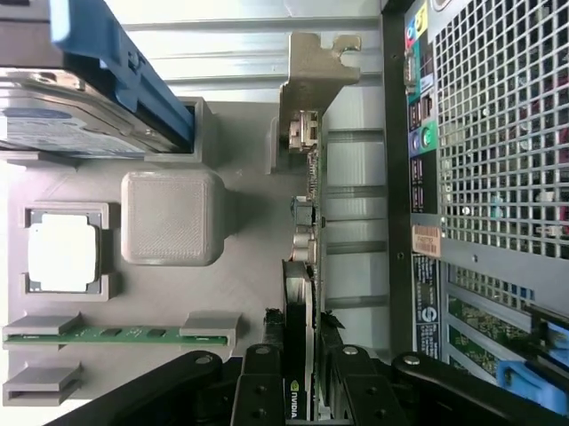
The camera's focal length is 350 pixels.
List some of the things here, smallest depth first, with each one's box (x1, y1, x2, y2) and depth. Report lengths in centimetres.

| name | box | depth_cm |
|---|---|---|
| hard drive | [0, 0, 194, 158] | 9.8 |
| gray component tray | [121, 166, 231, 266] | 10.2 |
| gray component tray | [0, 151, 77, 169] | 20.5 |
| gray component tray | [144, 97, 220, 168] | 21.2 |
| gray component tray | [3, 365, 81, 406] | 21.6 |
| gray component tray | [3, 314, 81, 335] | 21.8 |
| computer processor | [27, 209, 101, 294] | 22.2 |
| green RAM stick | [4, 326, 228, 346] | 22.3 |
| gray component tray | [19, 201, 120, 302] | 22.7 |
| gray component tray | [180, 311, 242, 347] | 23.1 |
| gray component tray | [8, 103, 306, 398] | 24.5 |

